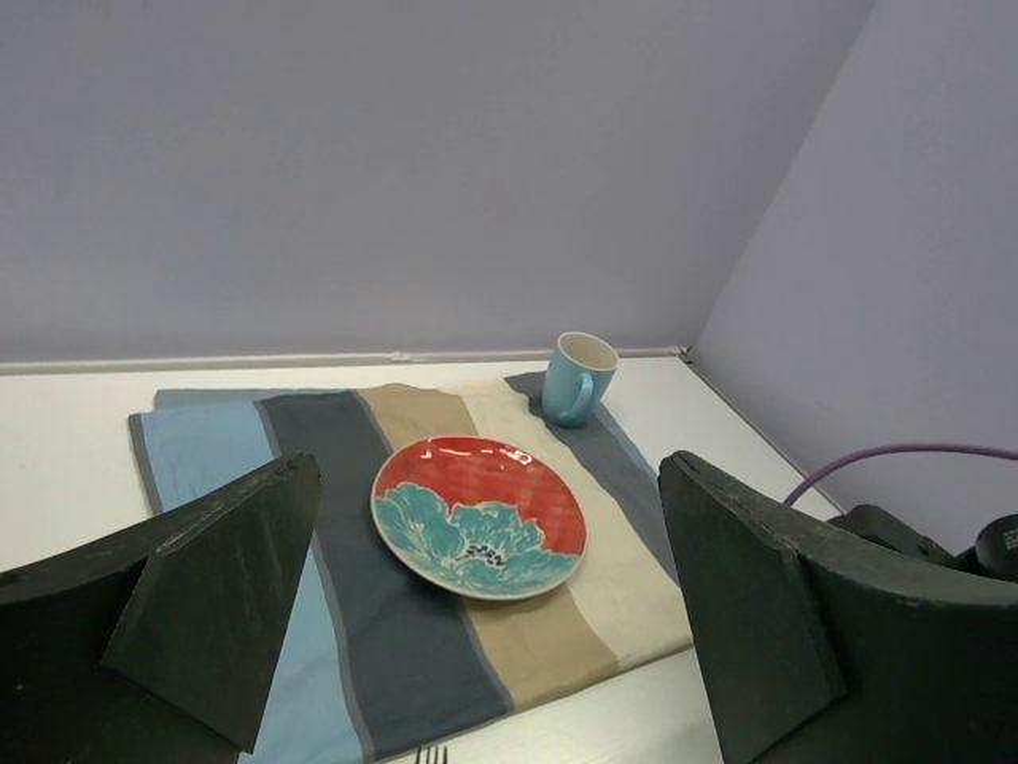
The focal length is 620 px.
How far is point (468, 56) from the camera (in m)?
0.64
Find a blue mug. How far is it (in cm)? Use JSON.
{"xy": [584, 362], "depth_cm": 79.7}
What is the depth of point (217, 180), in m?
0.61
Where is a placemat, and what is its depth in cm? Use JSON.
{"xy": [393, 664], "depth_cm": 47.7}
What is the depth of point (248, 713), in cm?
11.1
